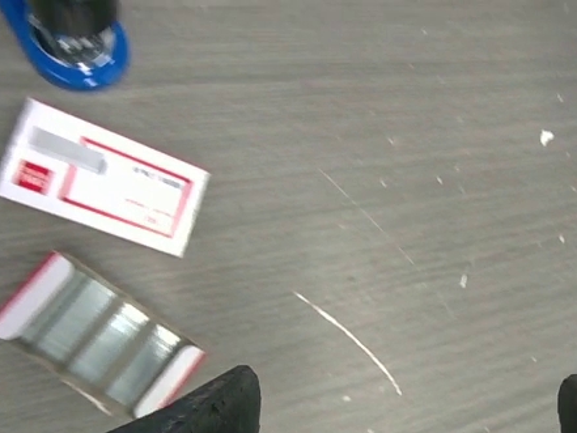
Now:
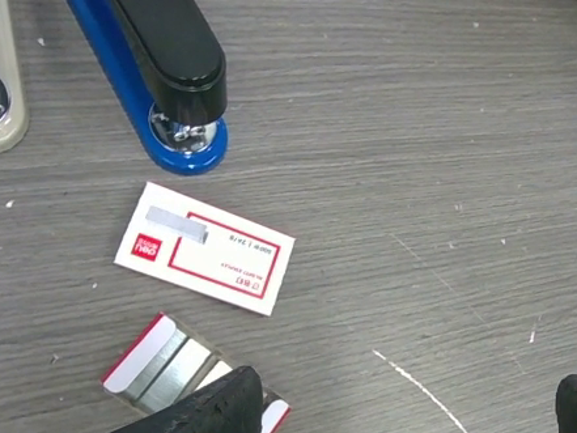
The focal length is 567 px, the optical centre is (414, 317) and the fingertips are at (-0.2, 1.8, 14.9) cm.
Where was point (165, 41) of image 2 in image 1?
out of view
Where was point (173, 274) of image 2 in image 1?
[66, 208]
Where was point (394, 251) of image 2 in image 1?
[321, 188]
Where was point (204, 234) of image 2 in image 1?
[102, 164]
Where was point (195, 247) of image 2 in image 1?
[92, 179]
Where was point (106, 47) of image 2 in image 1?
out of view
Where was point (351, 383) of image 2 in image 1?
[271, 327]
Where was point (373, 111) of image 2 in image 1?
[301, 27]
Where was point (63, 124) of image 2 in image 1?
out of view
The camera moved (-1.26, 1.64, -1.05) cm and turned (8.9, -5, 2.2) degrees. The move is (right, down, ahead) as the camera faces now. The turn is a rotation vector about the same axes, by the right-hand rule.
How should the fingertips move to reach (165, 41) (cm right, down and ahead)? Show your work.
In image 1: out of view, so can't triangulate
Depth by eye ≈ 20.0 cm
Right of the camera ≈ -8.9 cm
Down from the camera ≈ -9.9 cm
Offset = (right, down, depth) - fingertips = (-8.9, -9.9, 20.0) - (-0.2, 1.8, 14.9) = (-8.7, -11.7, 5.1) cm
Would the fingertips close on that exact spot? no
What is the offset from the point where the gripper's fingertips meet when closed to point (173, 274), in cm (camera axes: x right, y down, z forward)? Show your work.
In image 1: (66, 208)
Lens distortion: small
With the camera's turn undone = (66, 208) rotated by (-8.9, 5, -2.2) degrees = (133, 312)
Shift in x = 133 - 173 = -40 px
Pixels from centre = 133 - 414 = -281 px
Depth = (focal length · move right - pixels from centre · move ahead) / shift = (567 · (-1.26) - (-281) · (-1.05)) / (-40) = (-714.42 - 295.05) / (-40) = -1009.47 / (-40) = 25.2 cm
Right of the camera = (x - centre x) · depth / focal length = (173 - 414) · 25.2 / 567 = -10.7 cm
Down from the camera = (y - centre y) · depth / focal length = (274 - 317) · 25.2 / 567 = -1.9 cm
Offset = (right, down, depth) - fingertips = (-10.7, -1.9, 25.2) - (-0.2, 1.8, 14.9) = (-10.5, -3.7, 10.3) cm
Would the fingertips close on that exact spot? no
